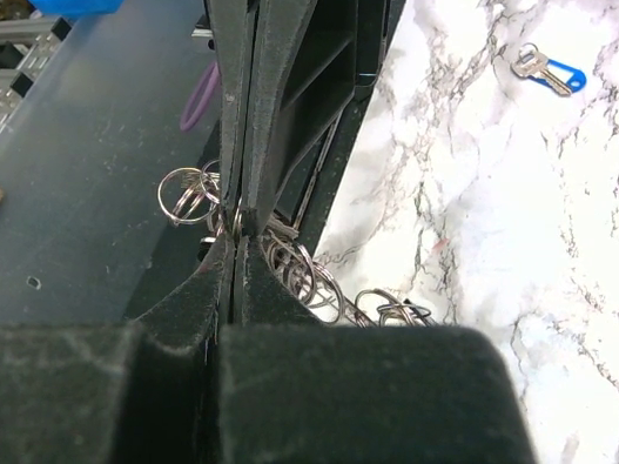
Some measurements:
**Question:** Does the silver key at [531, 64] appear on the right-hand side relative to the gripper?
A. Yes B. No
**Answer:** A

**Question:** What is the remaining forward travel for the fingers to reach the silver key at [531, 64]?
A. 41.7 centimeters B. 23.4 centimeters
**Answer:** B

